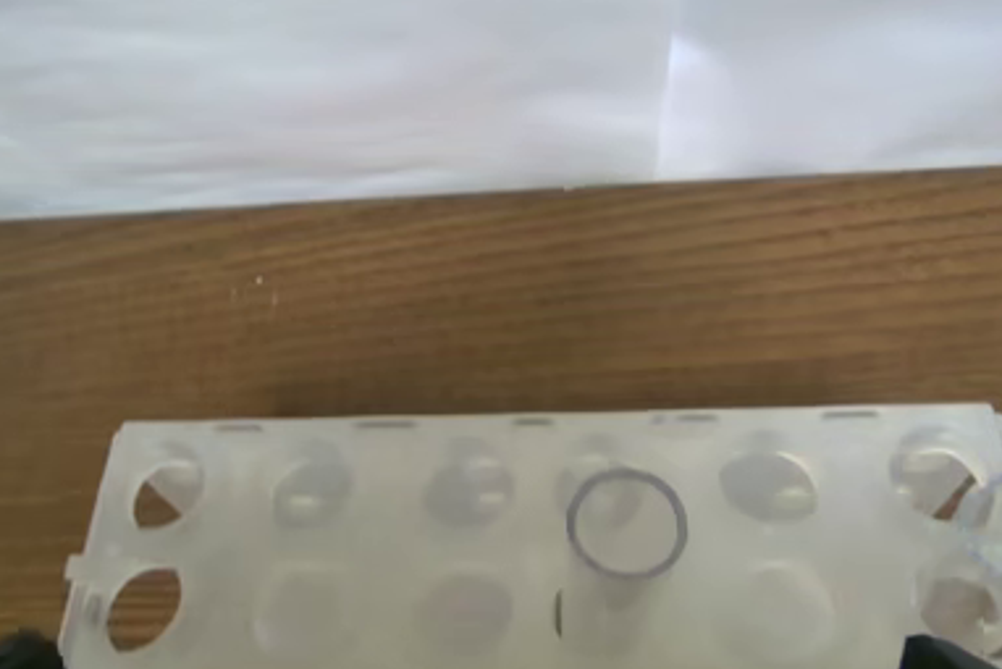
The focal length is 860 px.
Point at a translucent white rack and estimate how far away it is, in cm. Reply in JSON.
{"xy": [499, 583], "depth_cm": 15.9}
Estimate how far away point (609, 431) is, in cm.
16.7
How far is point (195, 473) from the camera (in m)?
0.17
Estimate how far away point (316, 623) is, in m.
0.16
